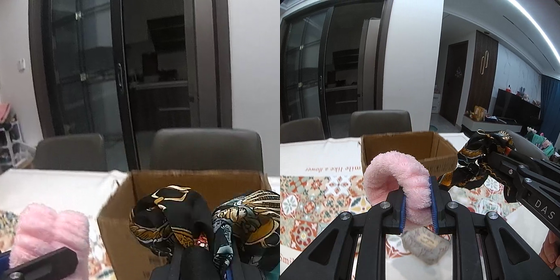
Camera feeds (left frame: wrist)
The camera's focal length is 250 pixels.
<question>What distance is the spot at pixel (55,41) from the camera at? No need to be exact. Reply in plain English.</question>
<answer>Close to 1.9 m.</answer>
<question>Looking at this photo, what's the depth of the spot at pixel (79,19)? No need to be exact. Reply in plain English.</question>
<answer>1.7 m.</answer>
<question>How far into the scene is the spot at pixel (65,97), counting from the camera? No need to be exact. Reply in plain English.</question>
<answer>I'd estimate 2.0 m.</answer>
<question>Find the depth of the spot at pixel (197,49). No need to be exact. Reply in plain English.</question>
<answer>Depth: 1.6 m.</answer>
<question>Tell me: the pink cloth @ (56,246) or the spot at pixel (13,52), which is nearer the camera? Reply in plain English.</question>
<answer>The pink cloth @ (56,246) sits closer.</answer>
